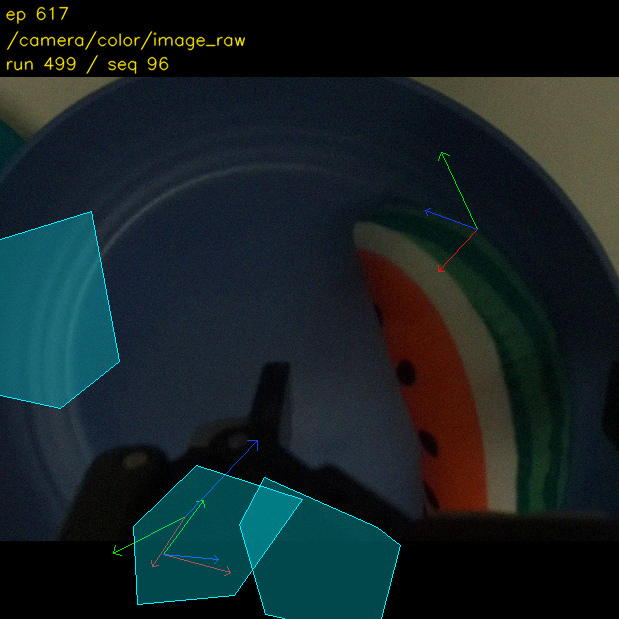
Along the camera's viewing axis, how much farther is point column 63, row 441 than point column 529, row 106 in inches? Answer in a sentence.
The extra depth of point column 63, row 441 over point column 529, row 106 is 2.2 inches.
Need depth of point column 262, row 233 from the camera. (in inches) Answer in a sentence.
Point column 262, row 233 has a depth from the camera of 8.7 inches.
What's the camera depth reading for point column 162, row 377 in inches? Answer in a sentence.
The camera is separated from point column 162, row 377 by 9.6 inches.
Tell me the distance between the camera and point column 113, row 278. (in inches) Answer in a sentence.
In camera coordinates, point column 113, row 278 has a depth of 9.2 inches.
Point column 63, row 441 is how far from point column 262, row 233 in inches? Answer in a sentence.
A straight line from point column 262, row 233 to point column 63, row 441 would be 5.0 inches long.
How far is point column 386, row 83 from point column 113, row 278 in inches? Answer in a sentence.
A string stretched from point column 386, row 83 to point column 113, row 278 would measure 5.1 inches.
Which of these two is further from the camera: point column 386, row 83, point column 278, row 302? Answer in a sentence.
Seen from the camera, of point column 386, row 83 and point column 278, row 302 the further one is point column 278, row 302.
